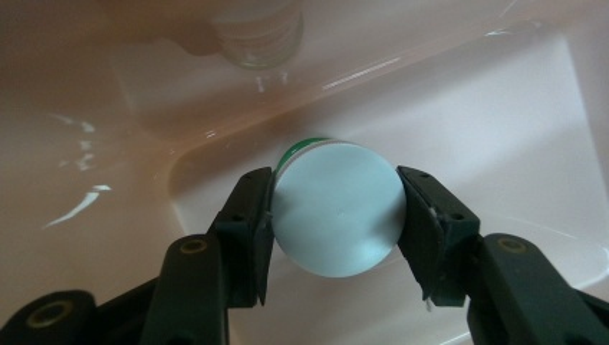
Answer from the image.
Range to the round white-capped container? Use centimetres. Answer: ~9.1 centimeters.
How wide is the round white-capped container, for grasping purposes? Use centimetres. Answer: ~4.0 centimeters.
